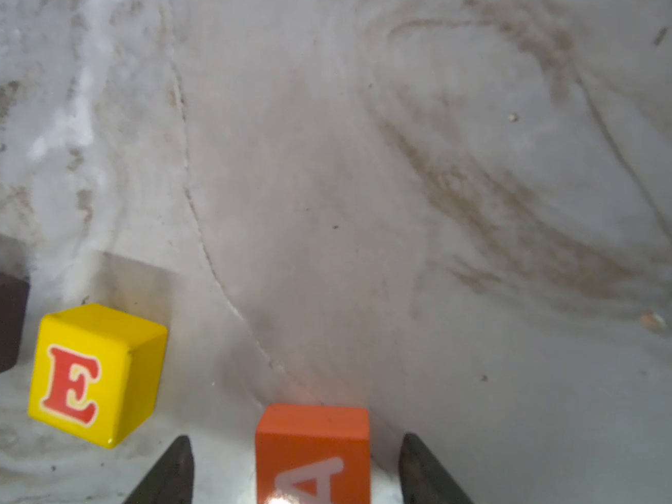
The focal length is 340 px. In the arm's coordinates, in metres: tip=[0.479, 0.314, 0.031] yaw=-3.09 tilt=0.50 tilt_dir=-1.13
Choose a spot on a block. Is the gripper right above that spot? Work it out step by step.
Block: pixel (312, 442)
Where the gripper would land: (299, 453)
Offset right in the picture ≈ 0.005 m
Offset up in the picture ≈ 0.007 m
Picture right, in the arm's axes = (cos(yaw), sin(yaw)) = (cos(-3.09), sin(-3.09)) = (-0.999, -0.052)
Picture up, in the arm's axes = (-sin(yaw), cos(yaw)) = (0.052, -0.999)
Move = offset right × picture right + offset up × picture up = 0.005 × (-0.999, -0.052) + 0.007 × (0.052, -0.999) = (-0.005, -0.007) m
Target = tip + move = (0.479, 0.314) + (-0.005, -0.007) = (0.474, 0.307) m
Length of the move = √((-0.005)² + (-0.007)²) = 0.009 m
Lined up (within 0.02 m)? 0.009 < 0.02, so yes
